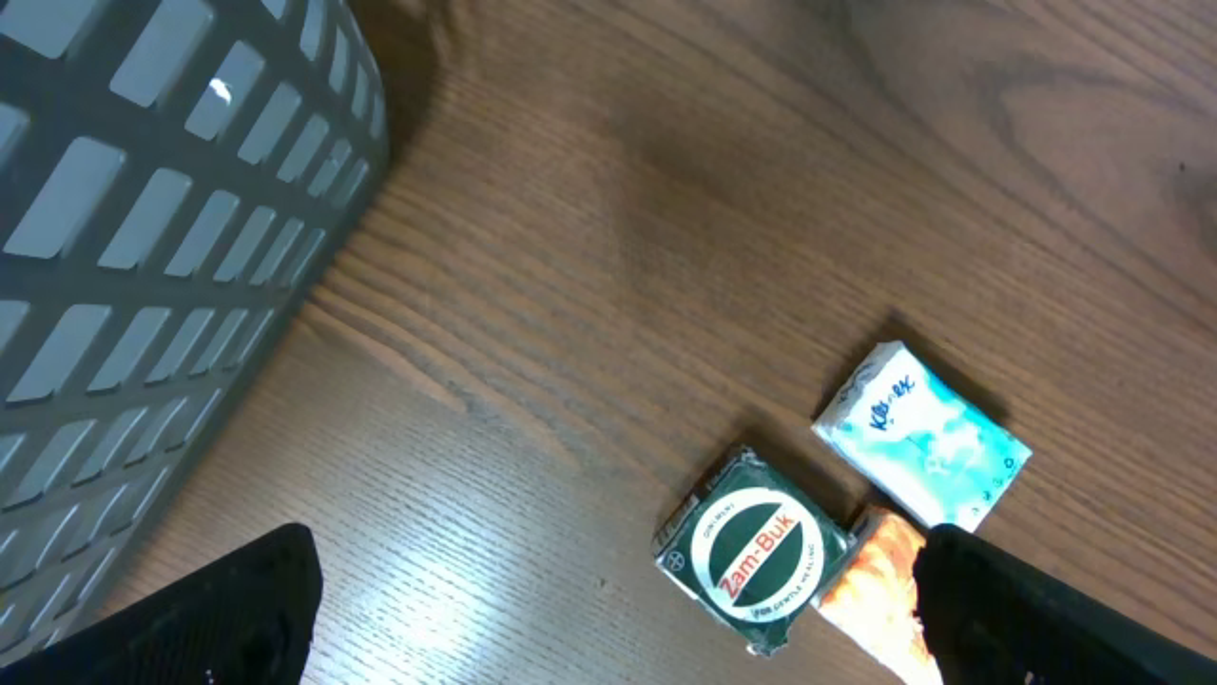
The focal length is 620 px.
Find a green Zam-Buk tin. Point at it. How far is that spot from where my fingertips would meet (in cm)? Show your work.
Where the fingertips would meet: pixel (607, 563), depth ≈ 9.5 cm
Green Zam-Buk tin: pixel (750, 545), depth ≈ 26.1 cm
Forward = object depth - fingertip depth = 26.1 - 9.5 = 16.6 cm
Right of the fingertips ≈ 5.9 cm
Down from the fingertips ≈ 5.1 cm
Straight-line distance = √(forward² + right² + down²) = √(16.6² + 5.9² + 5.1²) = 18.3 cm
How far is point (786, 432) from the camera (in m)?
0.29
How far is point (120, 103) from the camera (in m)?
0.12
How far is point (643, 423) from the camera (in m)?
0.29
